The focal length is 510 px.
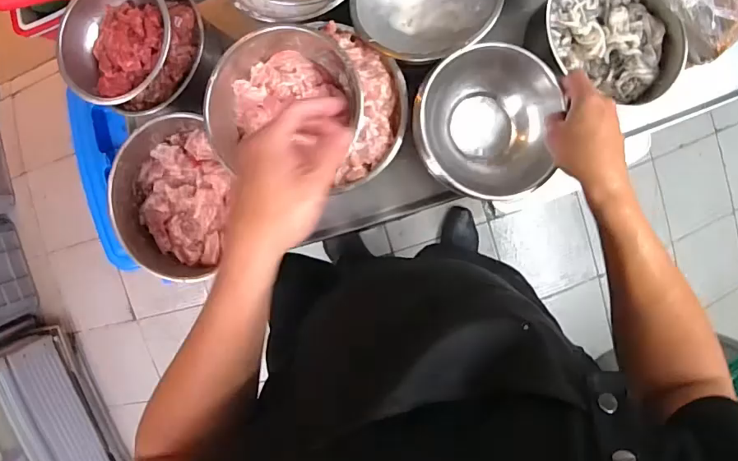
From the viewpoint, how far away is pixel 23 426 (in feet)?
4.084

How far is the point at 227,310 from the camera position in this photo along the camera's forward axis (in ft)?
1.240

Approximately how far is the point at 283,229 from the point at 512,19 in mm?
500

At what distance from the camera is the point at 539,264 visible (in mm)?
1645

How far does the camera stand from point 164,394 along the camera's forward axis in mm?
402

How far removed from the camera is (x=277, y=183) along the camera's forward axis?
0.358 m

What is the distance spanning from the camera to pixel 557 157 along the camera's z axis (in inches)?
19.08

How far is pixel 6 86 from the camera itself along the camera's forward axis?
1598 mm

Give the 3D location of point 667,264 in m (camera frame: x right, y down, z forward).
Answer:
(0.286, 0.045, 0.431)

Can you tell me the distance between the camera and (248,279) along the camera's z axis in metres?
0.368

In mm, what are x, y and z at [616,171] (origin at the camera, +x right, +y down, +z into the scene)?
(241, -51, 450)

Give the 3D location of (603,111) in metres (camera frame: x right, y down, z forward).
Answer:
(0.237, -0.113, 0.461)

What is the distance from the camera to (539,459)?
272mm
